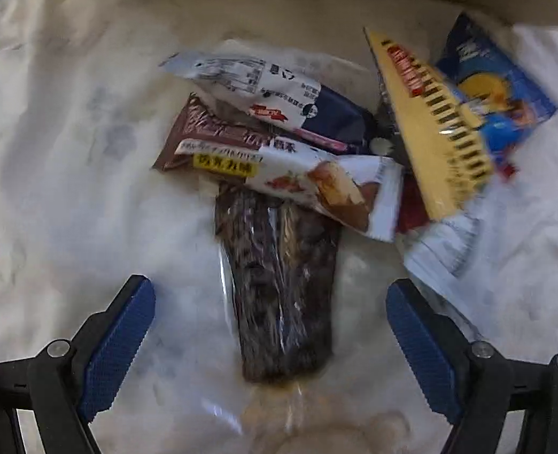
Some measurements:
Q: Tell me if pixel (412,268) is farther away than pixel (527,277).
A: no
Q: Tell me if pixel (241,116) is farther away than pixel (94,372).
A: yes
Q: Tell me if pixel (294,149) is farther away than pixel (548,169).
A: no
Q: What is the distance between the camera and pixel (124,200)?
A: 113 mm from the camera.
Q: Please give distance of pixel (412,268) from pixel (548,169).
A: Around 147 mm, point to point.
